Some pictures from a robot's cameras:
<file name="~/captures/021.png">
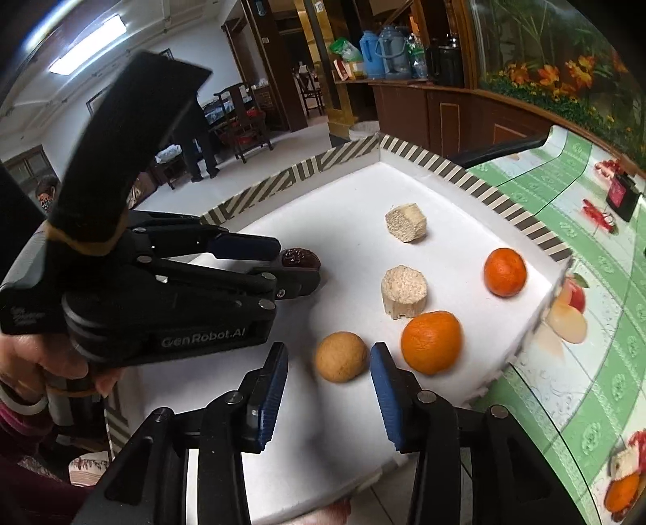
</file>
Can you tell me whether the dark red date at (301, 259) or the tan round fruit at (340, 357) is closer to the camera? the tan round fruit
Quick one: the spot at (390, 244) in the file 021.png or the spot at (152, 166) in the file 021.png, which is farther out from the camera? the spot at (152, 166) in the file 021.png
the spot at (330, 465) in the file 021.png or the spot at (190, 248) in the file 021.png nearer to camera the spot at (330, 465) in the file 021.png
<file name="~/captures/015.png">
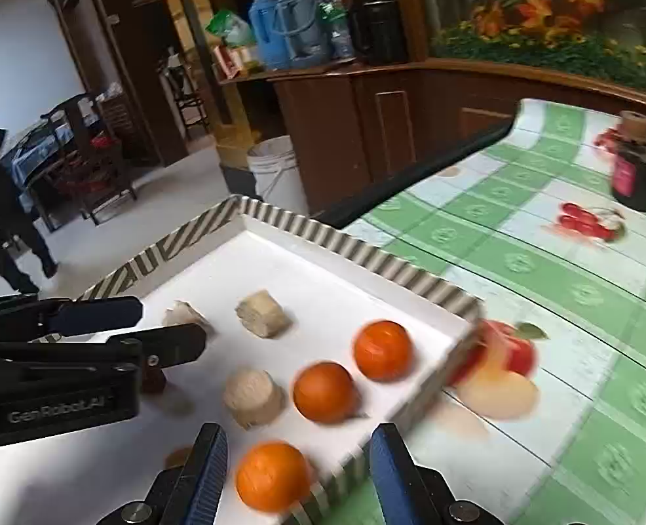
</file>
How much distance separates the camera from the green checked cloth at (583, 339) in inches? 8.2 inches
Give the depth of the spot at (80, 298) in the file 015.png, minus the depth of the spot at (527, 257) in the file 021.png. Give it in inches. 4.4 inches
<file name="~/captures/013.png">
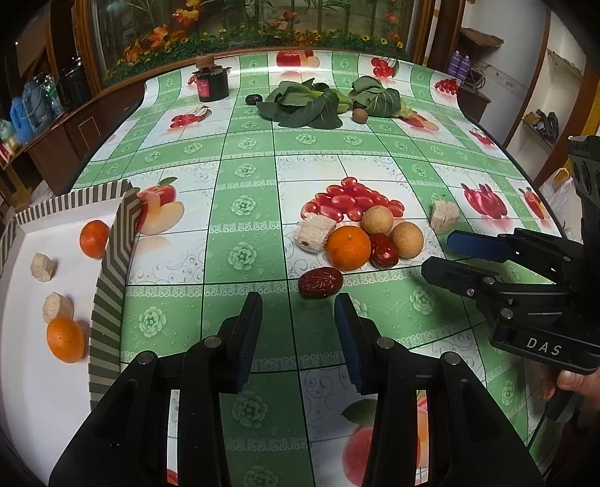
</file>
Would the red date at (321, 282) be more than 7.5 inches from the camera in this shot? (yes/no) no
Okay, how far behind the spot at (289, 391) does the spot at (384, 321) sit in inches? 1.0 inches
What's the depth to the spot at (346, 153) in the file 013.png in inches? 9.4 inches
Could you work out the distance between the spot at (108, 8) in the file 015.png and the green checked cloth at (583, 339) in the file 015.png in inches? 148.5 inches
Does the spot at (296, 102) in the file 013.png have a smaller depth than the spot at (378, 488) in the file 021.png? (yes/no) no
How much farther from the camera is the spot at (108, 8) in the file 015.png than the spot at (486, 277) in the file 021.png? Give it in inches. 95.7 inches
